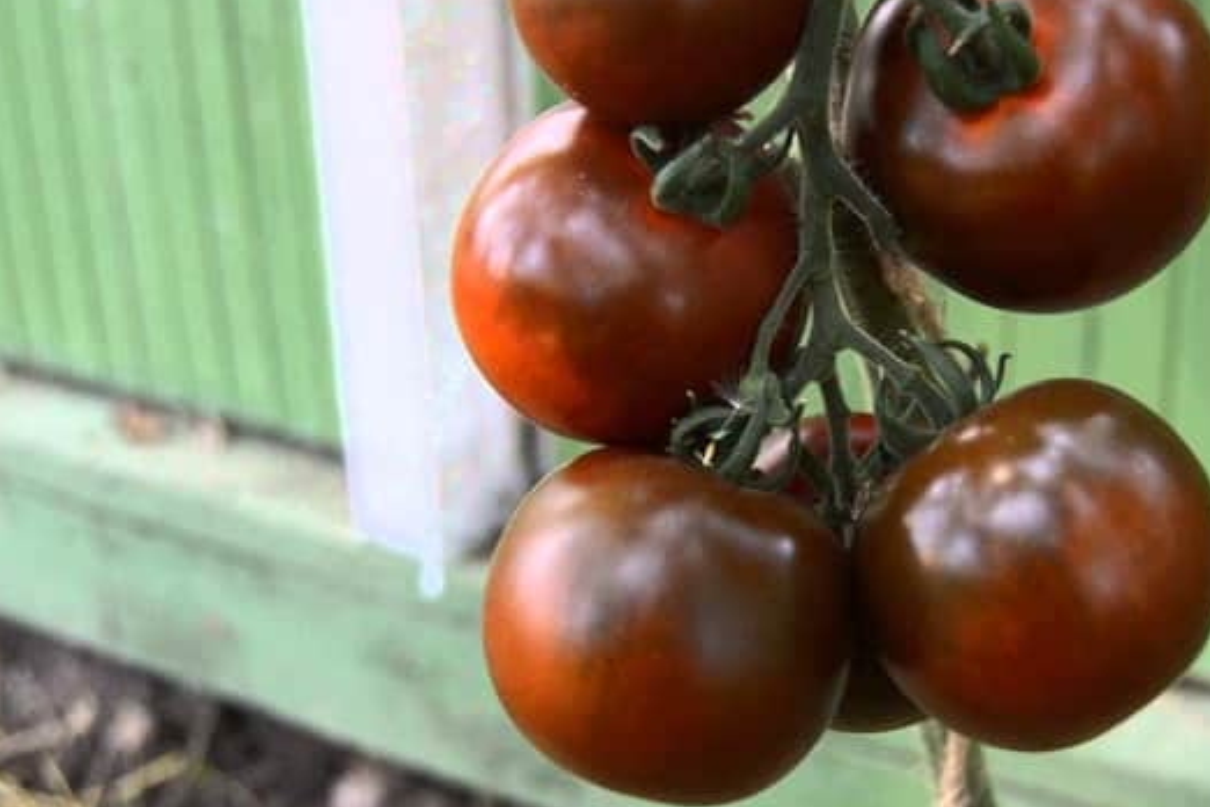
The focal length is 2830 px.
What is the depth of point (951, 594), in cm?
47.2
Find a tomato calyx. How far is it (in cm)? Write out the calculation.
Pixel: (710, 170)
Edge pixels: (654, 177), (789, 156)
Apparent size = √((789 - 654)² + (177 - 156)²) = 137 px
Real size ≈ 2.3 cm
Distance = focal length · real size / apparent size = 2830 · 2.3 / 137 = 47.5 cm
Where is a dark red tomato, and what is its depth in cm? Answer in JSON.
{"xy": [1058, 135], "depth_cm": 47.2}
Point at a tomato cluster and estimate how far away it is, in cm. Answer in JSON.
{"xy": [680, 309], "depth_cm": 48.0}
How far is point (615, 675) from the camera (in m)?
0.479
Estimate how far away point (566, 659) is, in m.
0.483
